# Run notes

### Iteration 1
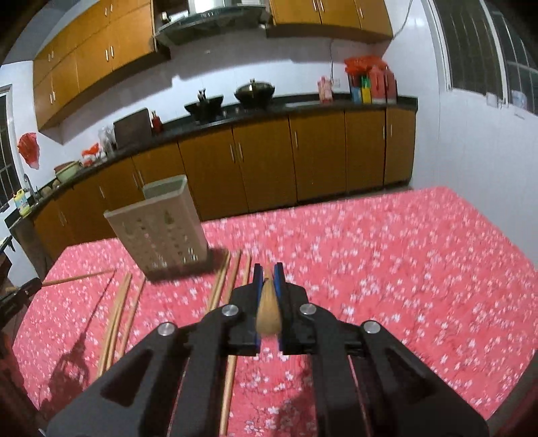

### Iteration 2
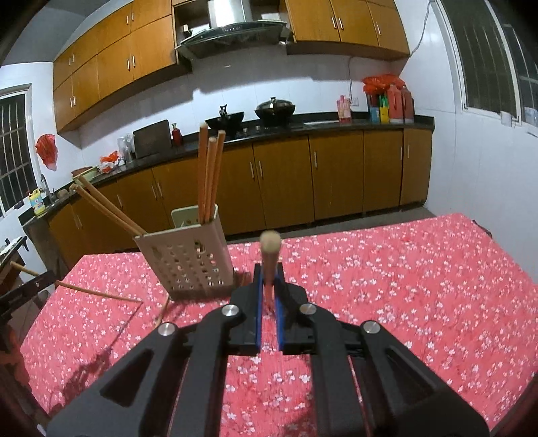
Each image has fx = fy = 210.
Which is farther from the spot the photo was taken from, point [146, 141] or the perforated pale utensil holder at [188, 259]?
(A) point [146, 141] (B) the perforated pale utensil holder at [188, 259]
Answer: (A)
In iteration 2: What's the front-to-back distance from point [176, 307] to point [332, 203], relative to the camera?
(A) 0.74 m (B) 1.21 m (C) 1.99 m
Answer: (B)
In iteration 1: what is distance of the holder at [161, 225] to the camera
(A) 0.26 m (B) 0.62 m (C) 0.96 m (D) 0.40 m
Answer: (A)
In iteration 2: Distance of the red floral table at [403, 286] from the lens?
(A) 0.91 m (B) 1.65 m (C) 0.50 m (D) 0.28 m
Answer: (D)
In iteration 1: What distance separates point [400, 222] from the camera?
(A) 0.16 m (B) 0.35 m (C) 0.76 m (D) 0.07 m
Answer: (B)
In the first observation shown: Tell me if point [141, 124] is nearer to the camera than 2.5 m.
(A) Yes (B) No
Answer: (A)
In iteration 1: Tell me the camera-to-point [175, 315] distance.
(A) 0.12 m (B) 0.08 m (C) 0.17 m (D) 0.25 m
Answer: (D)
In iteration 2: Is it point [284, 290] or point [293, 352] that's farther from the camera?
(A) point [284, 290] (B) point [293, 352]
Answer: (A)
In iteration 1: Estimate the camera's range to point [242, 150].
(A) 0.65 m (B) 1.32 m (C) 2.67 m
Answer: (B)
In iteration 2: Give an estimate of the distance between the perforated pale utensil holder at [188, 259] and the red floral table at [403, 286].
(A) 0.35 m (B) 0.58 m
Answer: (A)
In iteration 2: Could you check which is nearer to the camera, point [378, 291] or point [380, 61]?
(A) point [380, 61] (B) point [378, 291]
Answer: (B)
